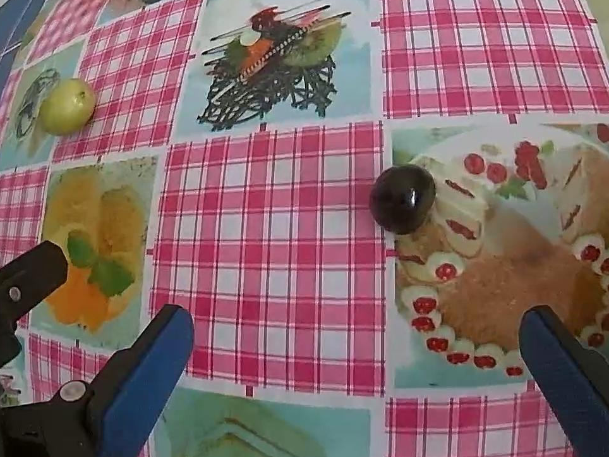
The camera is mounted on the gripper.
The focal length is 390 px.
What does the dark round fruit seen at (403, 194) measure across? Round it. 2 cm
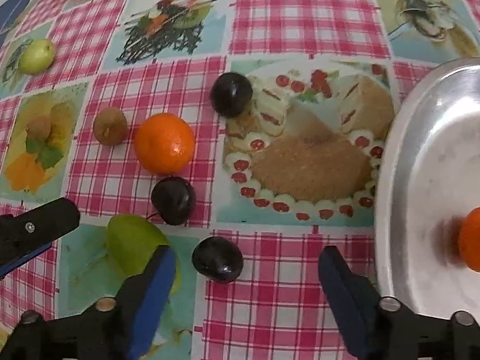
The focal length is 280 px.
What does the dark plum seen at (217, 256) measure across? Round it. 3 cm
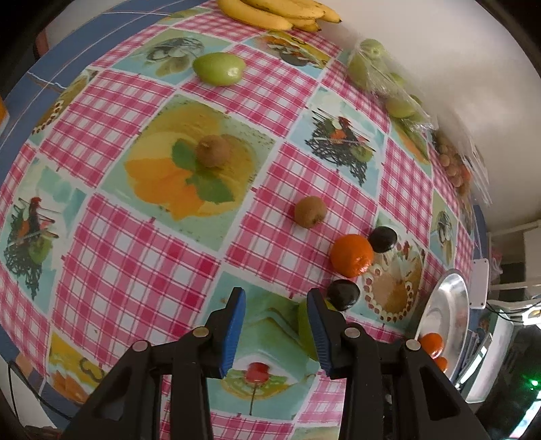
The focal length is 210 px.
What does the kiwi seen at (310, 211) measure across? Round it. 3 cm
